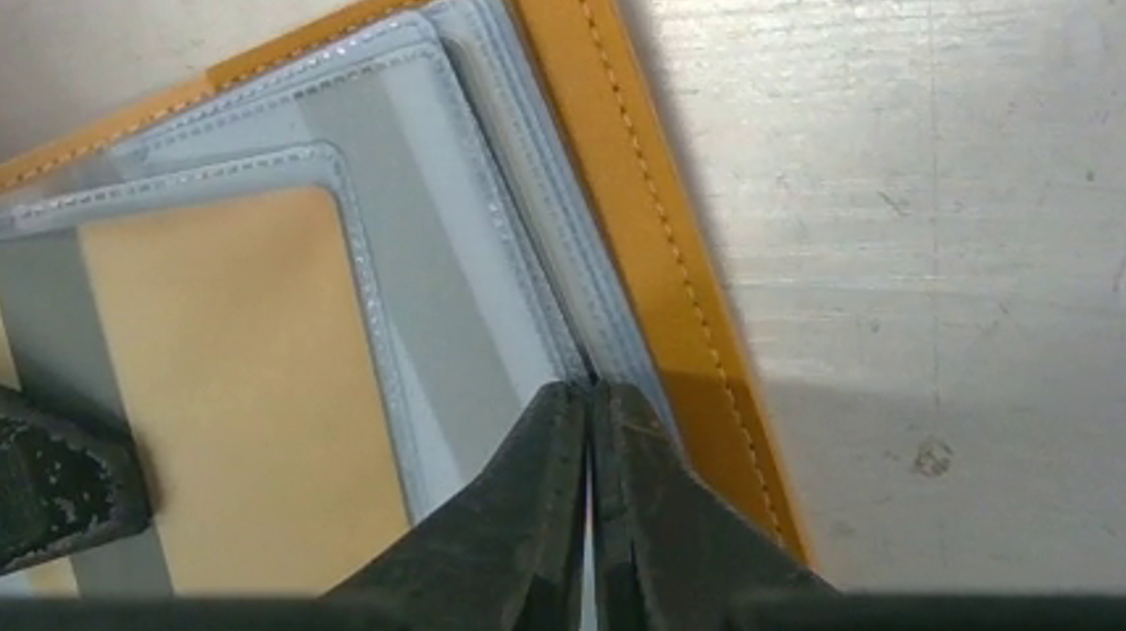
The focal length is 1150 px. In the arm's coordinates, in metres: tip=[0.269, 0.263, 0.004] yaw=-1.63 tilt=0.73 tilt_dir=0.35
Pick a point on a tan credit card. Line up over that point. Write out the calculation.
Tan credit card: at (245, 382)
Spot straight below the gripper: (617, 383)
Offset right in the image: about -0.049 m
Offset up in the image: about 0.000 m
Image right, in the arm's axes = (cos(yaw), sin(yaw)) = (cos(-1.63), sin(-1.63)) = (-0.059, -0.998)
Image up, in the arm's axes = (-sin(yaw), cos(yaw)) = (0.998, -0.059)
Move = offset right * image right + offset up * image up = -0.049 * (-0.059, -0.998) + 0.000 * (0.998, -0.059) = (0.003, 0.049) m
New position = tip + move = (0.269, 0.263) + (0.003, 0.049) = (0.272, 0.312) m
Distance to move = sqrt(0.003^2 + 0.049^2) = 0.049 m
Already lined up (within 0.02 m)? 0.049 >= 0.02, so no
